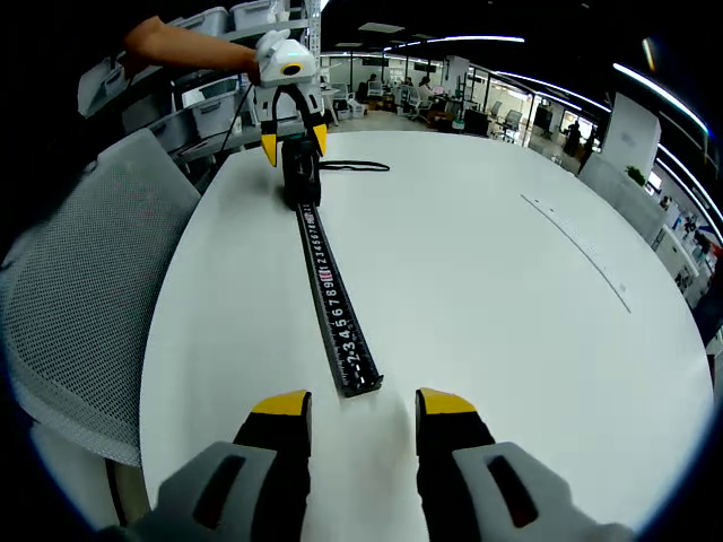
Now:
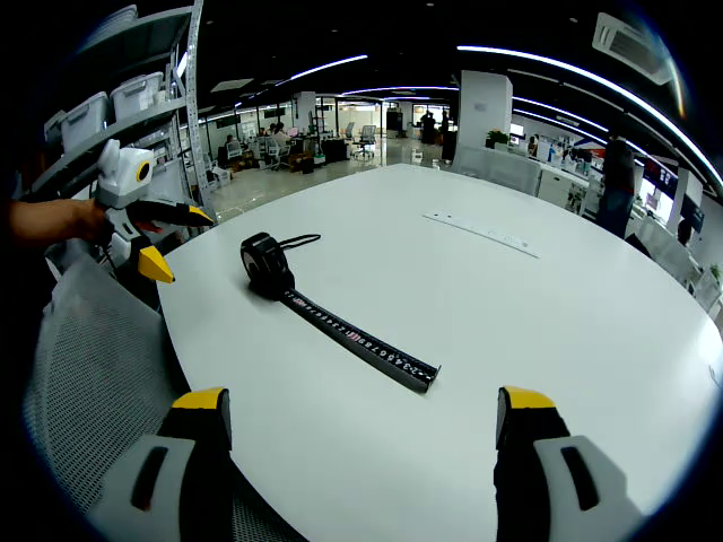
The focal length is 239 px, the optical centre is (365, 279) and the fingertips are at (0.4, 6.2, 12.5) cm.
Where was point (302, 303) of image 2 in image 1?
[310, 220]
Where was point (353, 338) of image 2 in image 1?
[323, 276]
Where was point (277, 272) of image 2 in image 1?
[305, 180]
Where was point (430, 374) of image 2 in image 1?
[366, 379]
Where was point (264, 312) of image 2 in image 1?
[276, 217]
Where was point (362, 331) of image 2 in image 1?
[339, 276]
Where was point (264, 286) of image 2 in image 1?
[289, 192]
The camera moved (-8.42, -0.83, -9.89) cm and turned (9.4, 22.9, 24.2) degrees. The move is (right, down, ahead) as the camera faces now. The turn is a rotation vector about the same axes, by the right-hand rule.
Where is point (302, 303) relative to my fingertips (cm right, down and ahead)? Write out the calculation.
Same point in image 1: (310, 220)
Lens distortion: small
Corrected for the turn = (310, 220) rotated by (-9.4, -22.9, -24.2) degrees = (181, 307)
Parallax in x = 181 - 302 = -121 px
Pixels from centre = 181 - 365 = -184 px
Depth = (focal length * move right - pixels from centre * move ahead) / parallax = (239 * (-8.42) - (-184) * (-9.89)) / (-121) = (-2012.38 - 1819.76) / (-121) = -3832.14 / (-121) = 31.7 cm
Right of the camera: about -8.7 cm
Down from the camera: about 3.2 cm
Offset = (right, down, depth) - fingertips = (-8.7, 3.2, 31.7) - (0.4, 6.2, 12.5) = (-9.1, -3.0, 19.2) cm
Between the fingers? no
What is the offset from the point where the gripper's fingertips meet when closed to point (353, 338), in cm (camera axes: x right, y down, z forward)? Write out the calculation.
Same point in image 1: (323, 276)
Lens distortion: small
Corrected for the turn = (323, 276) rotated by (-9.4, -22.9, -24.2) degrees = (224, 361)
Parallax in x = 224 - 353 = -129 px
Pixels from centre = 224 - 365 = -141 px
Depth = (focal length * move right - pixels from centre * move ahead) / parallax = (239 * (-8.42) - (-141) * (-9.89)) / (-129) = (-2012.38 - 1394.49) / (-129) = -3406.87 / (-129) = 26.4 cm
Right of the camera: about -1.5 cm
Down from the camera: about 6.6 cm
Offset = (right, down, depth) - fingertips = (-1.5, 6.6, 26.4) - (0.4, 6.2, 12.5) = (-1.9, 0.4, 13.9) cm
Between the fingers? no
